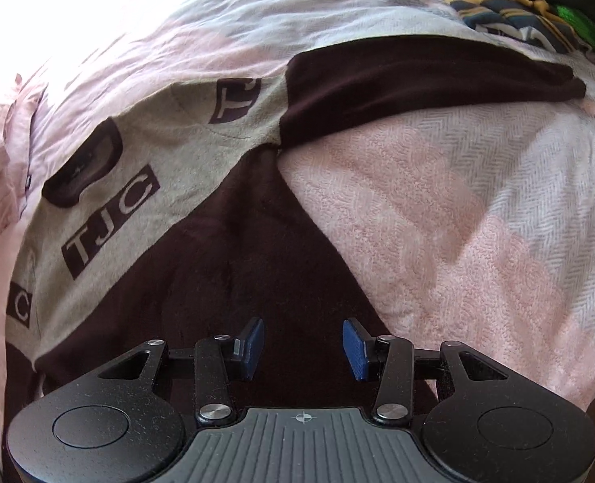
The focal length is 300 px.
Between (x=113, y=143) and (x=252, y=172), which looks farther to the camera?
(x=113, y=143)

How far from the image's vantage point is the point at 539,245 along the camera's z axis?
172mm

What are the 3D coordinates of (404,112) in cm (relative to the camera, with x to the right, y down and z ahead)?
(8.9, -10.7, 22.7)

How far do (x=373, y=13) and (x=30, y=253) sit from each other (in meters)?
0.547

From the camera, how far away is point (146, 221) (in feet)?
0.867

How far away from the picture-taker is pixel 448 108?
21.8 cm

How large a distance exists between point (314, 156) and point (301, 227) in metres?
0.067

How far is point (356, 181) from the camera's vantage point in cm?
22.5

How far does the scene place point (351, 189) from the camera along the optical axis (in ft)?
0.726

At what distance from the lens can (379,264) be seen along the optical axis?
19.5cm

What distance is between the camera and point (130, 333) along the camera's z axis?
0.725 feet

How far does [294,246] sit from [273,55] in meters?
0.236

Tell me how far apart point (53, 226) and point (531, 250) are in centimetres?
50.4

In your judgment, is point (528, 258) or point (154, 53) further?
point (154, 53)

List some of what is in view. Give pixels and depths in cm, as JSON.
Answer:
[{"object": "bed", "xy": [485, 223], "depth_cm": 19.0}]

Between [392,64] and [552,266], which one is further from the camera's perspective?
[392,64]

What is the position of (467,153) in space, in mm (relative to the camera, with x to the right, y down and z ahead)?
(132, -69, 205)

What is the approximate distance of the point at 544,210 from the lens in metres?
0.178
